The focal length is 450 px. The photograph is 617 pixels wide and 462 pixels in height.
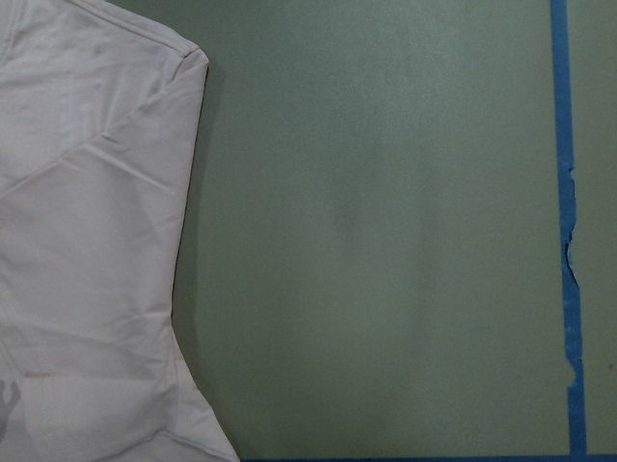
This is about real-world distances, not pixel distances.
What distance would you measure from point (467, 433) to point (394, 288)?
0.10 meters

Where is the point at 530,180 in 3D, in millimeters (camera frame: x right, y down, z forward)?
(134, -30, 271)

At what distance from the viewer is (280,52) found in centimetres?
28.3

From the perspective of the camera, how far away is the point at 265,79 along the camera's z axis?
0.928 ft

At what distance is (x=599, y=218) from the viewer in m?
0.27

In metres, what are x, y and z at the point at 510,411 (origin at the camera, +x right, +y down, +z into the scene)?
(0.120, 0.109, 0.266)

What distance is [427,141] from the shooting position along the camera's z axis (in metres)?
0.28

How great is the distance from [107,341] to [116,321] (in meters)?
0.01

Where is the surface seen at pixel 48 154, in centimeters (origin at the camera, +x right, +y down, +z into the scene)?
(-16.8, -4.8, 28.7)

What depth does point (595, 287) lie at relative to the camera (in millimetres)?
266

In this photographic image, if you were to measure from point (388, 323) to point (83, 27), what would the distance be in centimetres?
27.2

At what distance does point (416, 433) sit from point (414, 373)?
36mm

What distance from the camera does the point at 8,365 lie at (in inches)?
11.09

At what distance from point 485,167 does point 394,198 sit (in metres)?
0.06

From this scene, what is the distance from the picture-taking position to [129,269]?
0.28m

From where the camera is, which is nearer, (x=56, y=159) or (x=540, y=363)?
(x=540, y=363)

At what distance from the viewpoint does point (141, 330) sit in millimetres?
276

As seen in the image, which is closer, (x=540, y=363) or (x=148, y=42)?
(x=540, y=363)

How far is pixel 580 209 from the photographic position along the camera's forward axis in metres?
0.27

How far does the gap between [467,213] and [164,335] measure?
201 millimetres
